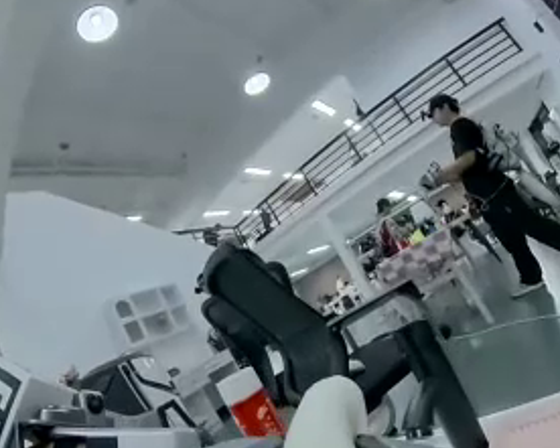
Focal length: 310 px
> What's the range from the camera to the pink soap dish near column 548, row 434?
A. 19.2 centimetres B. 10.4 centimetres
A. 19.2 centimetres
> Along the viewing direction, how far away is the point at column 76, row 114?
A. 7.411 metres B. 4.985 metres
B. 4.985 metres
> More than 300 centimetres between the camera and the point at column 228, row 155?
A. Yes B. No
A. Yes
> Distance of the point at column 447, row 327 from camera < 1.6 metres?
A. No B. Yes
B. Yes
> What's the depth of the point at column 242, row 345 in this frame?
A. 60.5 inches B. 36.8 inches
A. 60.5 inches
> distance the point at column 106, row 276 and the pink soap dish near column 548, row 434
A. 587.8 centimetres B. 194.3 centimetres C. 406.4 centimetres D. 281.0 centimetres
C. 406.4 centimetres
